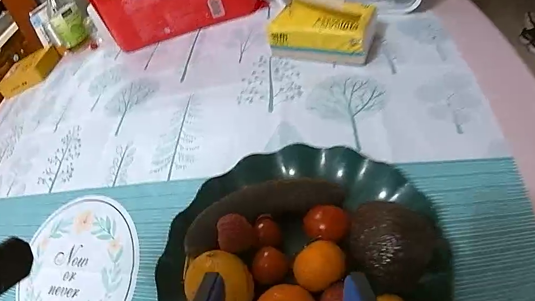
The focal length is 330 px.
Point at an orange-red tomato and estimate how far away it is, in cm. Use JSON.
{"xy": [269, 262], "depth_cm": 24.5}
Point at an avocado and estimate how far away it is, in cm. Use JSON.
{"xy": [391, 242], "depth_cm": 21.4}
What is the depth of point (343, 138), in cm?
33.9
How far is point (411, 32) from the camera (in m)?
0.431
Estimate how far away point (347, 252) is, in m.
0.244
